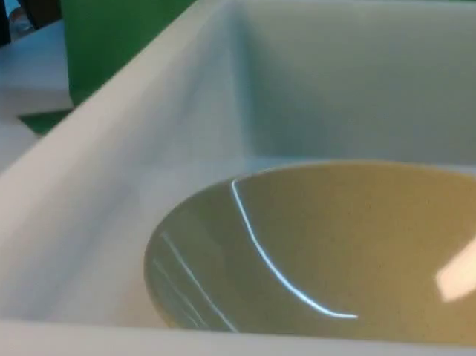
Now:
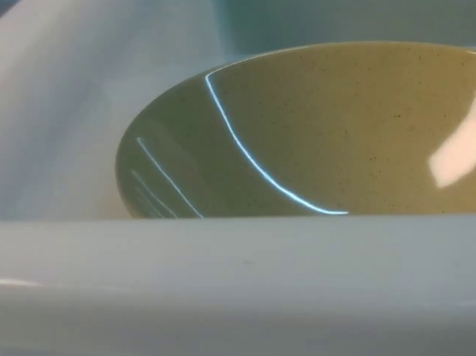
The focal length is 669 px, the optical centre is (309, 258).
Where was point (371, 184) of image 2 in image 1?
[379, 293]
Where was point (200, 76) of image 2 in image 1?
[227, 182]
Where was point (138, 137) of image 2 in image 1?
[164, 233]
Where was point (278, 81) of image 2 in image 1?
[298, 191]
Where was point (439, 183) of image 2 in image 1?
[445, 297]
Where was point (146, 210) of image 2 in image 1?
[170, 305]
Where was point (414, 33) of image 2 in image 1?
[423, 151]
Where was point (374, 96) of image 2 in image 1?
[387, 211]
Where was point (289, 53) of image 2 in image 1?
[311, 165]
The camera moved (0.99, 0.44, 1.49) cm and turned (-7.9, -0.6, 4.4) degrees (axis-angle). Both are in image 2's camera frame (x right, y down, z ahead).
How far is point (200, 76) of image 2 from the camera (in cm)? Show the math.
Same point in image 1: (227, 182)
Lens distortion: small
Corrected for the turn = (227, 182) rotated by (7.9, 0.6, -4.4) degrees = (223, 93)
Parallax in x = 223 − 200 = 23 px
Pixels from centre = 223 − 309 = -86 px
Depth = (focal length × move right − pixels from centre × move ahead) / parallax = (669 × 0.99 − (-86) × 1.49) / 23 = (662.31 − (-128.14)) / 23 = 790.45 / 23 = 34.4 cm
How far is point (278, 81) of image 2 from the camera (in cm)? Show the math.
Same point in image 1: (298, 191)
Lens distortion: small
Corrected for the turn = (298, 191) rotated by (7.9, 0.6, -4.4) degrees = (296, 97)
Parallax in x = 296 − 278 = 18 px
Pixels from centre = 296 − 309 = -13 px
Depth = (focal length × move right − pixels from centre × move ahead) / parallax = (669 × 0.99 − (-13) × 1.49) / 18 = (662.31 − (-19.37)) / 18 = 681.68 / 18 = 37.9 cm
